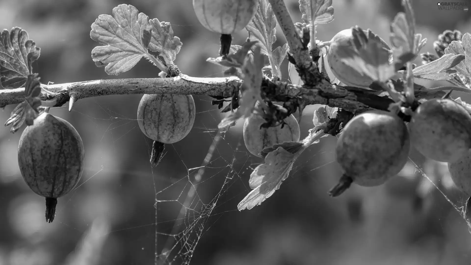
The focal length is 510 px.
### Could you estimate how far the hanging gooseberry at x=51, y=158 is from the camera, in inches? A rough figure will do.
5

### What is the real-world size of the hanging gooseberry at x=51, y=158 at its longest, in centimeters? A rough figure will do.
3

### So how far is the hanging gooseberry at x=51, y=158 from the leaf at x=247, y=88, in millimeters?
61

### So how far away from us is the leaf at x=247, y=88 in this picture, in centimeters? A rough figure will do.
10

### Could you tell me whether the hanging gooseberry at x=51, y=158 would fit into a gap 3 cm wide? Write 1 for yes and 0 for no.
1

